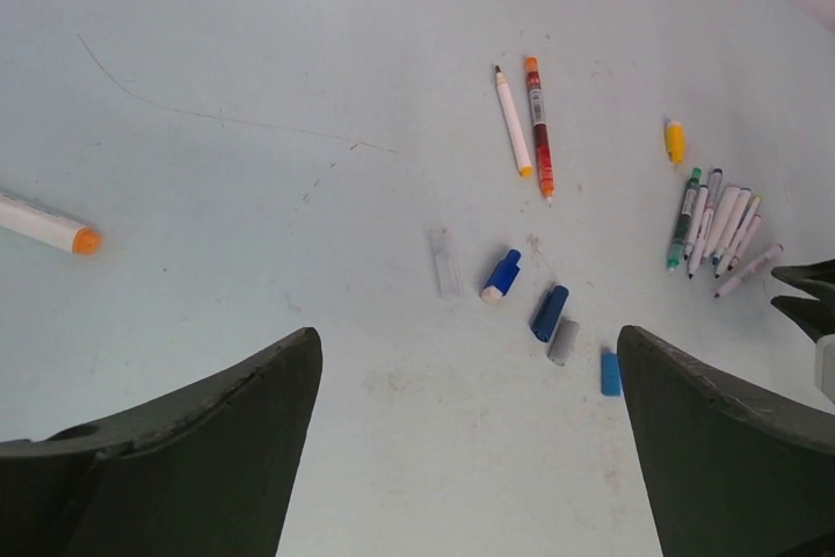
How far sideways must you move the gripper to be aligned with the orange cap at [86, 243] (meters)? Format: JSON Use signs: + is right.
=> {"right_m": -0.170}
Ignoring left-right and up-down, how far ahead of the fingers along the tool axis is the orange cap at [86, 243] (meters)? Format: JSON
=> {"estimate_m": 0.070}
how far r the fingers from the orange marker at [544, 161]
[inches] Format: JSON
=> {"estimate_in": 9.8}
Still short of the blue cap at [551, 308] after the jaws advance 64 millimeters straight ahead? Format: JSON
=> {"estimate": true}
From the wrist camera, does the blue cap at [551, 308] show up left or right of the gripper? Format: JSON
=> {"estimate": "right"}
